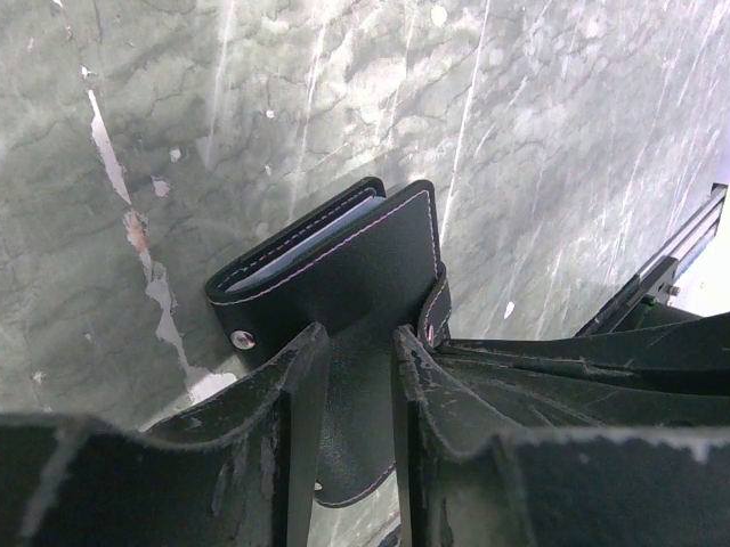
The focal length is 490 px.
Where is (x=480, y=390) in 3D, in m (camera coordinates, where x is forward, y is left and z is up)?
(0.158, -0.037, -0.038)

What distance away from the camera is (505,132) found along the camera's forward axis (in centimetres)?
21.8

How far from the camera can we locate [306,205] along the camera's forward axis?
0.15 m

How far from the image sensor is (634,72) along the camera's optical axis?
29.8 cm

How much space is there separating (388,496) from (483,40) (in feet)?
0.69

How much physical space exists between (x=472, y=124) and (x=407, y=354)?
0.12 m

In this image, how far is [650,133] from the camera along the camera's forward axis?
0.35m

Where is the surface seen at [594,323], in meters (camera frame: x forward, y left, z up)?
(0.381, -0.181, -0.039)

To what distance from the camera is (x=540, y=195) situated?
0.850 ft

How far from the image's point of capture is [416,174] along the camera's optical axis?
0.18m

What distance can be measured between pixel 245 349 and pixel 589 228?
0.26 meters

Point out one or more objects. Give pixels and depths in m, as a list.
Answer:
- card holder [351,256]: 0.149 m

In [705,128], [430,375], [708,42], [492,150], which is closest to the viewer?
[430,375]

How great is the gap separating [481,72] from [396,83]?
0.05 metres

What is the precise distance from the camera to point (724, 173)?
0.59 m

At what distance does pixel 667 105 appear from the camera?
1.174ft

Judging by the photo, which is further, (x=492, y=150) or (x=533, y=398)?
(x=492, y=150)

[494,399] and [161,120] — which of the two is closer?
[161,120]
